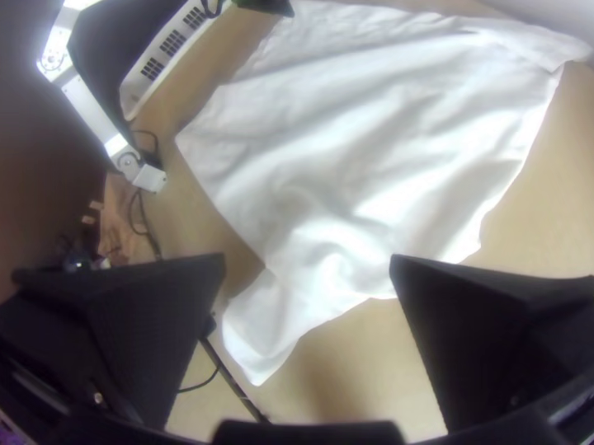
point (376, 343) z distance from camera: 32 centimetres
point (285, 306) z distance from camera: 32 centimetres
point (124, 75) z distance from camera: 89 centimetres
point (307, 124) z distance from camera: 42 centimetres
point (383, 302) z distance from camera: 33 centimetres
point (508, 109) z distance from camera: 26 centimetres
